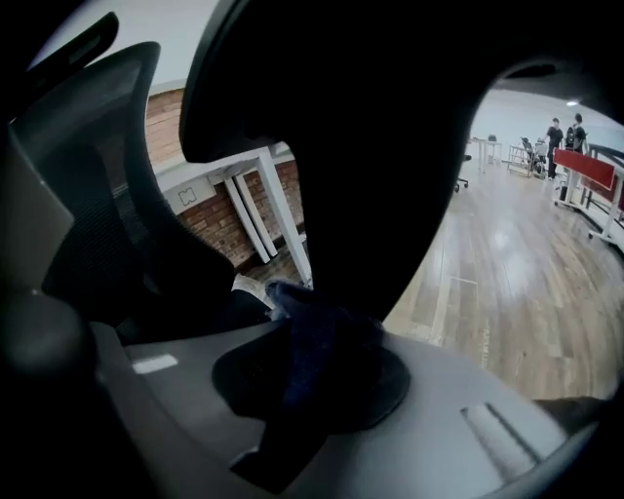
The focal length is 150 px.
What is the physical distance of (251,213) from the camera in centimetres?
96.2

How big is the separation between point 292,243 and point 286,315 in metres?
0.59

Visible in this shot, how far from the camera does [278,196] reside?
0.57m

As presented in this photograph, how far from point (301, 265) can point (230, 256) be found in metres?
0.59

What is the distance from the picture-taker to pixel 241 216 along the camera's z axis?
92.3 cm

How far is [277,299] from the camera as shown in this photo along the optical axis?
0.338 ft

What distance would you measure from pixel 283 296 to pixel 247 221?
38.83 inches

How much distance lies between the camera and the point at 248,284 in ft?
2.42

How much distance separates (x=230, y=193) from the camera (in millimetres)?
841

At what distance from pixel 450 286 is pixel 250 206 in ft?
4.44

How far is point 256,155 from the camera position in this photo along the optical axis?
0.45 meters

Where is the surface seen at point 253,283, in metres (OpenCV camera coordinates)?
(-0.337, 0.182, 0.758)

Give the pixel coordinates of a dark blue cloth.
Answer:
[316, 336]

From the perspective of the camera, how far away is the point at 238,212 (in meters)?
0.91

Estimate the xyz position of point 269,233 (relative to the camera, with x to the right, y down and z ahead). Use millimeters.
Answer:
(-358, -128, 1132)
